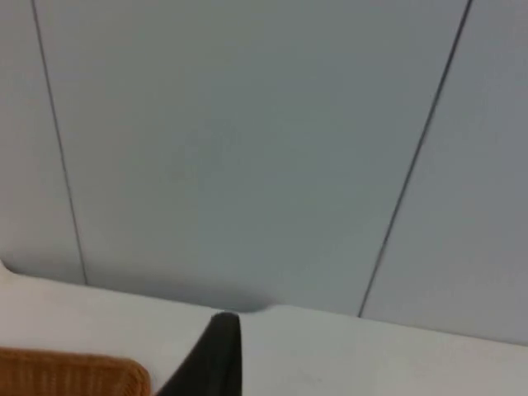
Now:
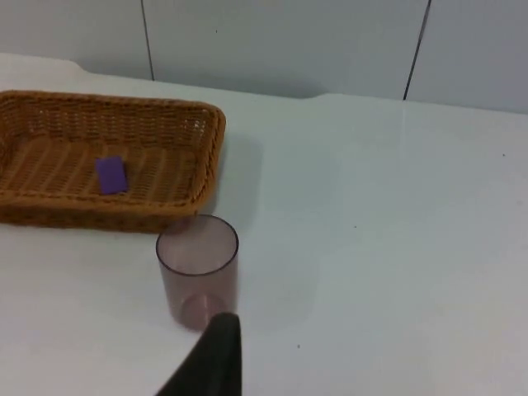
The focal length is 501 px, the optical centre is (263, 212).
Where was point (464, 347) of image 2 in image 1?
out of view
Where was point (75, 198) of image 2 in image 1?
out of view
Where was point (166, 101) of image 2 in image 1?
[85, 359]
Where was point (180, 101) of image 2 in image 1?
[104, 361]
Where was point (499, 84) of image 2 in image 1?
[458, 315]
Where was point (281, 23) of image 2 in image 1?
[227, 246]
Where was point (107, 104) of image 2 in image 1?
[18, 364]
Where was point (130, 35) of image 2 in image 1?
[62, 240]
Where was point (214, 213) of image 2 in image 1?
out of view
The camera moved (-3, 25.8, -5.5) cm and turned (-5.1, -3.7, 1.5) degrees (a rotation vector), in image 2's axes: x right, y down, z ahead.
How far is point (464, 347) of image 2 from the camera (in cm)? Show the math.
Match in image 1: out of view, so can't triangulate
Depth by eye ≈ 45.9 cm
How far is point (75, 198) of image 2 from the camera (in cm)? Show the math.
Match in image 1: out of view, so can't triangulate
Depth by eye ≈ 52.2 cm
